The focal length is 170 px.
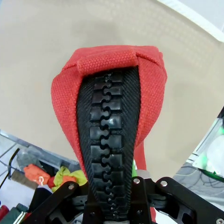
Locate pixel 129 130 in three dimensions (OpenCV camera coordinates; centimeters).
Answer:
(0.7, 0.8, 7.0)

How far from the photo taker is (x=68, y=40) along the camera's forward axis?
0.31 meters

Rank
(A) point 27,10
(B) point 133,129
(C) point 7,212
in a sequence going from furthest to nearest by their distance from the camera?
(C) point 7,212 → (A) point 27,10 → (B) point 133,129

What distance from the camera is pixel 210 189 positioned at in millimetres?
1726

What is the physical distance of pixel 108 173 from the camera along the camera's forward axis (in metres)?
0.07

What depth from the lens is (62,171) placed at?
4.813 feet

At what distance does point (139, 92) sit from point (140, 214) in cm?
6.2

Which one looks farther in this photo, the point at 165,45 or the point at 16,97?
the point at 16,97

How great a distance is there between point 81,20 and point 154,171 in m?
0.43

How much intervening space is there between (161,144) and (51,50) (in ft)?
1.13

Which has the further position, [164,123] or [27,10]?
[164,123]

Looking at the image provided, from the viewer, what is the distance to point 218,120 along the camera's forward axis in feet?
1.75

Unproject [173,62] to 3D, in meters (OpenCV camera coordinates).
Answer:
(0.132, -0.105, 0.334)

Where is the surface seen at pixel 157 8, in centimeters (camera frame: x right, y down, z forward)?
(9.1, -20.8, 28.7)

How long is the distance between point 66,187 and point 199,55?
362 millimetres

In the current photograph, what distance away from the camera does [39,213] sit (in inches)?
3.04

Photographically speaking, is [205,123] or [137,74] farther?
[205,123]

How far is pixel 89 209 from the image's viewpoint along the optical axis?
0.260ft

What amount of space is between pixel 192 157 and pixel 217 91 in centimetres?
35.8

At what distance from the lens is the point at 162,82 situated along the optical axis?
0.09 m

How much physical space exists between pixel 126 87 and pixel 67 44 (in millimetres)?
290

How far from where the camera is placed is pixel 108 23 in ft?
0.99

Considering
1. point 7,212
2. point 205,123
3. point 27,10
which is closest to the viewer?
point 27,10
